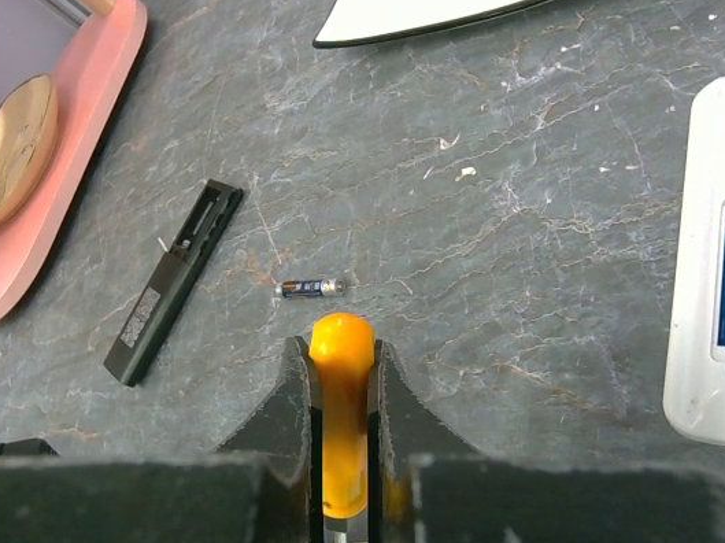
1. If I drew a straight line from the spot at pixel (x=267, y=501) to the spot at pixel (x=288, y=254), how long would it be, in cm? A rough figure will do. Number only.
28
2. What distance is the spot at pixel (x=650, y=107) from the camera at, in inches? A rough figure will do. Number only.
9
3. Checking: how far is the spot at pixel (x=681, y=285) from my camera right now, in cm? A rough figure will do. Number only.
18
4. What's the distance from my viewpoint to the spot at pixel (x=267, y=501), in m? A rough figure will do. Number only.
0.04
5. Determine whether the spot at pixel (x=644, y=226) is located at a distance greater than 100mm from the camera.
yes
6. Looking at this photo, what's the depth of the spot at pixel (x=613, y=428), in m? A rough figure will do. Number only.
0.19
